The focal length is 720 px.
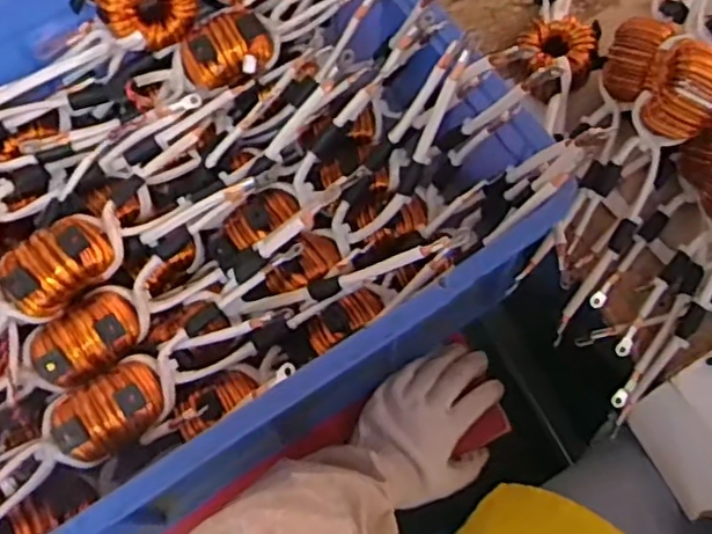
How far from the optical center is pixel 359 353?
1.661ft

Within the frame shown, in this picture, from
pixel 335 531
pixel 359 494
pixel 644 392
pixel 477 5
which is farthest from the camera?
pixel 477 5

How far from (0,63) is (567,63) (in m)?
0.52

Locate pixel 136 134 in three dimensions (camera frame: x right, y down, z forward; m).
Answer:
(-0.188, -0.114, 0.640)

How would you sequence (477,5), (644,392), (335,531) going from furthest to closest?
(477,5) > (644,392) > (335,531)

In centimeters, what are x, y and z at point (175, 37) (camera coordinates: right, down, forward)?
(-15.9, -20.3, 65.2)

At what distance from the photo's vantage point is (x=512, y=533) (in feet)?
1.91

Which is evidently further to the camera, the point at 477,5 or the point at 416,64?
the point at 477,5

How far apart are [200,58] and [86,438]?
32.3cm

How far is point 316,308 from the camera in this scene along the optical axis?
0.59 meters

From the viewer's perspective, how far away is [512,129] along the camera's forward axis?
1.865 feet

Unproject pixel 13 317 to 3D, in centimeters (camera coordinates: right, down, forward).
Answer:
(-25.5, 3.8, 56.7)

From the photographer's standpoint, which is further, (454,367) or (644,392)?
(454,367)

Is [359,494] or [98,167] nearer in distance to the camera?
[359,494]

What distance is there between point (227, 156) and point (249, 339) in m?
0.17

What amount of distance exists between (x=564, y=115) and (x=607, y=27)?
0.534 feet

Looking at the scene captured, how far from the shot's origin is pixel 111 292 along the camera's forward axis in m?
0.60

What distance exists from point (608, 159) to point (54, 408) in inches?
20.07

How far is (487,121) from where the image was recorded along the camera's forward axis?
57.7cm

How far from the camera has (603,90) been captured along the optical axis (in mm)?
676

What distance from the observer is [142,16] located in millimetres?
650

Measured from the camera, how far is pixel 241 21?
2.150 feet

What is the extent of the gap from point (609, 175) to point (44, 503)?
1.734ft
